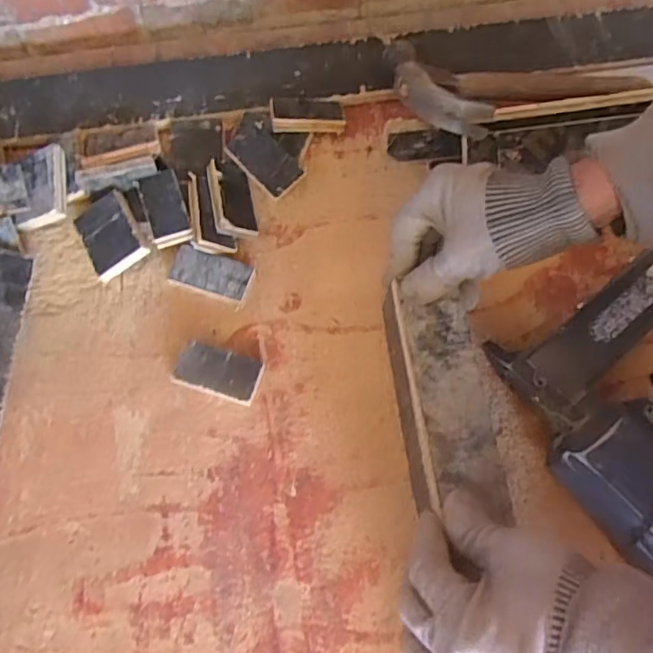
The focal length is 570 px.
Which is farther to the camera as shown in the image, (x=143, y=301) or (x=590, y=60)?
(x=590, y=60)

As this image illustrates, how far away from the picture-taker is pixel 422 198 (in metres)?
0.389

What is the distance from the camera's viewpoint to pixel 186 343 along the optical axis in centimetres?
47.1

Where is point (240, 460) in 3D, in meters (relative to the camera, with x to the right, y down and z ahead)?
(-0.066, 0.103, 0.437)

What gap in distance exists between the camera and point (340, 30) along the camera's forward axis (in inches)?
23.43

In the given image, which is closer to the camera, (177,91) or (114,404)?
(114,404)

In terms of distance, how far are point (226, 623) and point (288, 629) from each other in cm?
4.4

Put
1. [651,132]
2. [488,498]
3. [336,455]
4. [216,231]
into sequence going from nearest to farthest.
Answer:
1. [651,132]
2. [488,498]
3. [336,455]
4. [216,231]

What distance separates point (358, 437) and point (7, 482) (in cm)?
26.8

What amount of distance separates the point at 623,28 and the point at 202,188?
0.462 m

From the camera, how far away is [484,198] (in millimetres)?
358

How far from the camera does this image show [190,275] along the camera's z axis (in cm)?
47.8

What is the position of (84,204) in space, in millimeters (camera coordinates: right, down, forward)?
(-218, -110, 512)

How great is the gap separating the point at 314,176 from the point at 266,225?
6.6 cm

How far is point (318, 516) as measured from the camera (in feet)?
1.390

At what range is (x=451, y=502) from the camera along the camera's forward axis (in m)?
0.358

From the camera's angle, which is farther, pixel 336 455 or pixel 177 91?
pixel 177 91

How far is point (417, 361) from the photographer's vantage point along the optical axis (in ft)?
1.319

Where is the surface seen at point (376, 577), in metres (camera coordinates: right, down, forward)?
(0.036, 0.181, 0.408)

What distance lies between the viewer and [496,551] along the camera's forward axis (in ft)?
1.060

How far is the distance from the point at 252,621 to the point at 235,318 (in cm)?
22.9

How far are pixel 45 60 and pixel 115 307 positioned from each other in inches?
11.09

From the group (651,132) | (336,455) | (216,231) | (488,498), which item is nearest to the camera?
(651,132)
